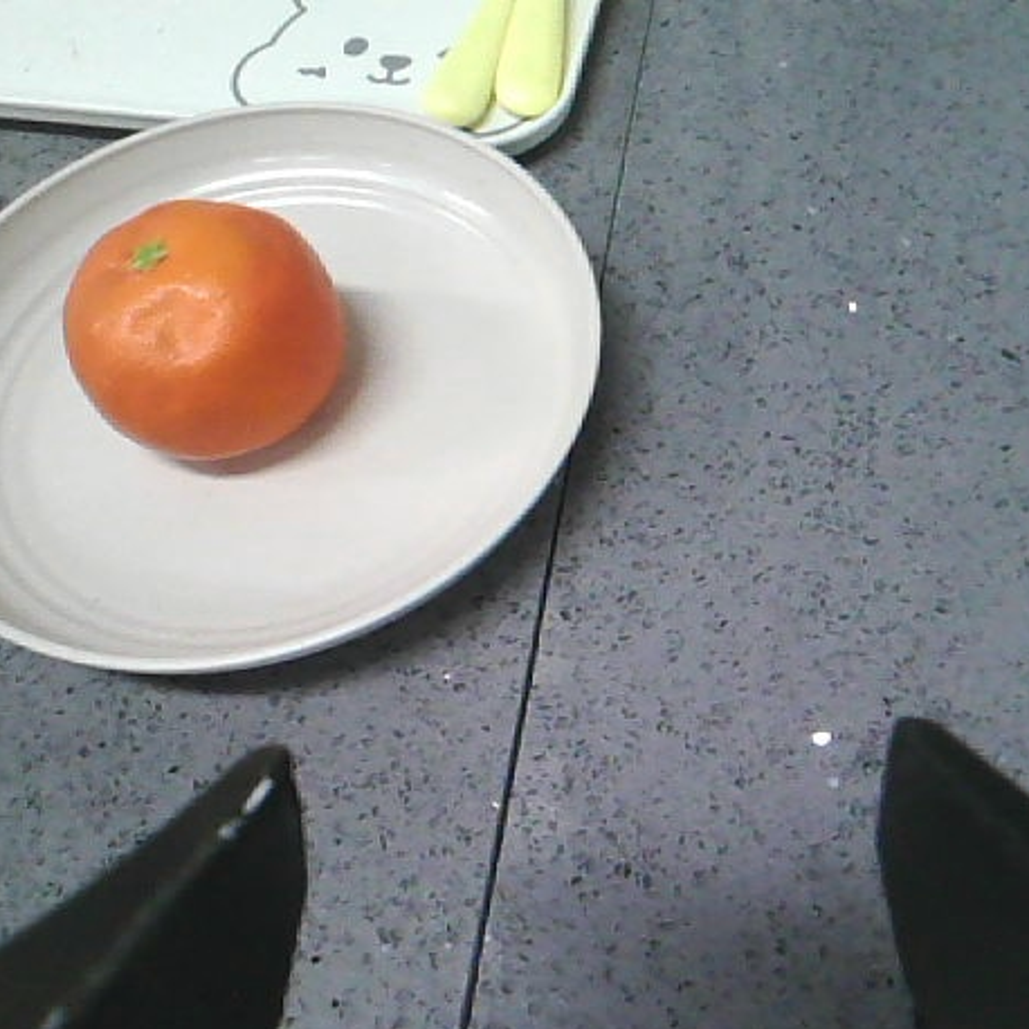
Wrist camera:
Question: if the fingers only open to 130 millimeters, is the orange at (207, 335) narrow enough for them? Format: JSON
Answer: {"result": true}

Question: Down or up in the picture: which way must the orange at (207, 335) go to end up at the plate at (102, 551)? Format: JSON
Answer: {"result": "down"}

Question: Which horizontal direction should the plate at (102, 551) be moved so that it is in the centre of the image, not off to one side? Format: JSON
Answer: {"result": "right"}

